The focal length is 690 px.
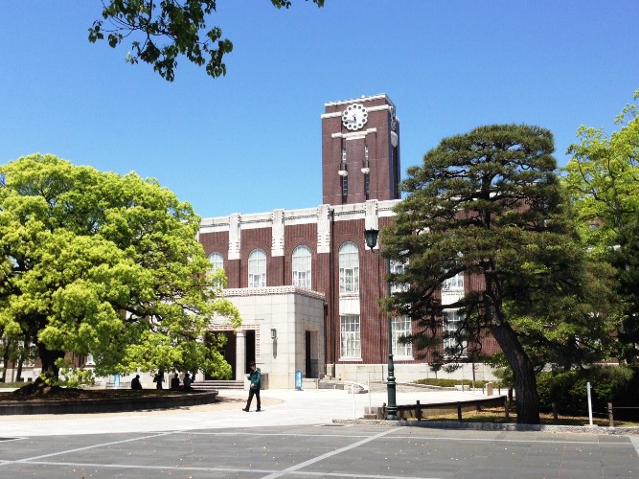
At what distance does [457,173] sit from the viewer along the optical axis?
63.8ft

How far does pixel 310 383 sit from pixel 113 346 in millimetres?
21675

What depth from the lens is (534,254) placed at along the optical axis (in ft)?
58.1

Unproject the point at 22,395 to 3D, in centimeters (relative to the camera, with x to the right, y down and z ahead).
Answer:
(-1153, 604, 2645)

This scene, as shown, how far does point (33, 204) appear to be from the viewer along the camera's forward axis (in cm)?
2544

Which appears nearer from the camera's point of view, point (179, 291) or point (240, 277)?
point (179, 291)

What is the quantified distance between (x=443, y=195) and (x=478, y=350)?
4.70m

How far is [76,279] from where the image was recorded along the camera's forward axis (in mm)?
24356

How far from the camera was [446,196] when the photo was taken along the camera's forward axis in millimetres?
19092

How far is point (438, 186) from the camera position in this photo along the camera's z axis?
19164mm

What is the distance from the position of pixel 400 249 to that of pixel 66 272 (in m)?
12.2

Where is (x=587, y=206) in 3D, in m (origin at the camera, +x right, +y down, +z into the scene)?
(10.53, -1.30, 27.39)

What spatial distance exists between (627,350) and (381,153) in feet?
143

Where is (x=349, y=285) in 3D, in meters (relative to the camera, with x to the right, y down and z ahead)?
(2.19, 3.43, 50.99)

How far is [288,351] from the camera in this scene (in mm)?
44243

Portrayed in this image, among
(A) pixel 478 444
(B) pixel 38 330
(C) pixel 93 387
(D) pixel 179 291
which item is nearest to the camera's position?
(A) pixel 478 444

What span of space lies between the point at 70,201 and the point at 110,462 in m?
16.5

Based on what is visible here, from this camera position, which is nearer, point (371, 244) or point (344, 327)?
point (371, 244)

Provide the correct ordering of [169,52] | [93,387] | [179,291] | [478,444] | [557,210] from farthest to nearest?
[93,387] > [179,291] > [557,210] > [478,444] > [169,52]

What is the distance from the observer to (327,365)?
165 feet

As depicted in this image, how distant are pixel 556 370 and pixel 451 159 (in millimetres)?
7578

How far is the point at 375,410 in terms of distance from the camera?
73.3ft

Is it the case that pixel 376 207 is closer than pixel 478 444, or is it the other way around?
pixel 478 444
